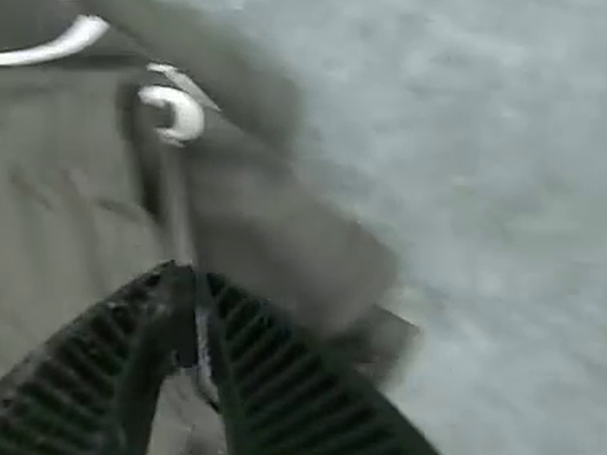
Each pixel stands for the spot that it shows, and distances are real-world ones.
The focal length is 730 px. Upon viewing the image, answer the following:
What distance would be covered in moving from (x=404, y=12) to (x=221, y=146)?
6.1 centimetres

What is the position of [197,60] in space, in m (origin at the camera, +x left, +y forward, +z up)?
(0.028, 0.193, 0.045)

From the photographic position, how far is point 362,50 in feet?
0.664

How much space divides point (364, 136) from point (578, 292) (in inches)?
3.36

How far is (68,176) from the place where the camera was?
0.603 ft

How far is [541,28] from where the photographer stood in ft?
0.688

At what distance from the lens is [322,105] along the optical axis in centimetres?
20.5

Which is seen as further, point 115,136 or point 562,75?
point 562,75

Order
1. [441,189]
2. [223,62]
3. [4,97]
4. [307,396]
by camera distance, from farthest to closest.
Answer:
[441,189]
[223,62]
[4,97]
[307,396]

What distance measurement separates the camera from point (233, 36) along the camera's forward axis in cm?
19.5

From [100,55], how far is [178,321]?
0.282ft

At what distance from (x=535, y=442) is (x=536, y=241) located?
0.071 metres

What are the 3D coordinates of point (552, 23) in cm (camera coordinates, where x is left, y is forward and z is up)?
(-6.7, 21.0, 5.6)

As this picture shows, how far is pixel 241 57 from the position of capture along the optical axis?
0.645 feet

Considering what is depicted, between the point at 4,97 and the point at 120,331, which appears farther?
the point at 4,97

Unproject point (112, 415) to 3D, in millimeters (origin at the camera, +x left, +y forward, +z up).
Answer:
(25, 95, -25)

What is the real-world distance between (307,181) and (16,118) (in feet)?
0.270

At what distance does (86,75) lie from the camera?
17.7 centimetres

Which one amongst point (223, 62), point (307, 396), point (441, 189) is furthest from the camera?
point (441, 189)

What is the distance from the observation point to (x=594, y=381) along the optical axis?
0.822ft

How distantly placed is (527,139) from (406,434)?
0.144 meters

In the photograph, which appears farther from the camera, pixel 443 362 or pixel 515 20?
pixel 443 362

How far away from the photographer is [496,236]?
0.227m
